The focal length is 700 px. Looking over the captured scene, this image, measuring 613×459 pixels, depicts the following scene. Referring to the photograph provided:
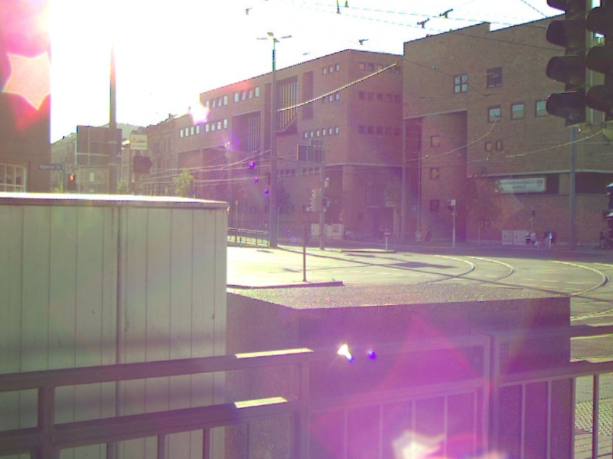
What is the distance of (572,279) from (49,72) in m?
20.3

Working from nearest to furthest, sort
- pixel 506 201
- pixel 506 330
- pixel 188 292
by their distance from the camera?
pixel 506 330 → pixel 188 292 → pixel 506 201

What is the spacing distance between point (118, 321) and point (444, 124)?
6678 cm

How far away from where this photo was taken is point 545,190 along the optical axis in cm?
6483

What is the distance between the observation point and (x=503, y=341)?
30.4 feet

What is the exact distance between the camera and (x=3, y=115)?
26.4 meters

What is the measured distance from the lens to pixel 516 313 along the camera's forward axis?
12.0 metres

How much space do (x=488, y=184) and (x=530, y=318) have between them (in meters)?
54.3

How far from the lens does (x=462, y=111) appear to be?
2915 inches

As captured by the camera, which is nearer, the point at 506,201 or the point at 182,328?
the point at 182,328

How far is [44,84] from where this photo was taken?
2710 cm

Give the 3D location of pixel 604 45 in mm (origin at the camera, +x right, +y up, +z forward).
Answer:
(2087, 1247, 4967)

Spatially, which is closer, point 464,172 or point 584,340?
point 584,340

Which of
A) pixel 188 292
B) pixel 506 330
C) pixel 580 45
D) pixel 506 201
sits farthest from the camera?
pixel 506 201

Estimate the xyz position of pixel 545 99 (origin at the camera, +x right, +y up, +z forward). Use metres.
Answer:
(1.82, 0.96, 5.41)

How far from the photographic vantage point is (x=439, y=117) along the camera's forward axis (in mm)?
74095

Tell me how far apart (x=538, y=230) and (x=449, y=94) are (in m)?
19.8

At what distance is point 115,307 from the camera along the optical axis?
1207 centimetres

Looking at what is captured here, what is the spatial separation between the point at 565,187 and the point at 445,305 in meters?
47.2

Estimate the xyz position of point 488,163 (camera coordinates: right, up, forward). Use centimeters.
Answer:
(1782, 623, 6936)

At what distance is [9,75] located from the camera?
26.5 m

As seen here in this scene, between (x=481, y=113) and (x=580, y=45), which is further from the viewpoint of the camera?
(x=481, y=113)

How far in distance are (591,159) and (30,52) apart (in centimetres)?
5131
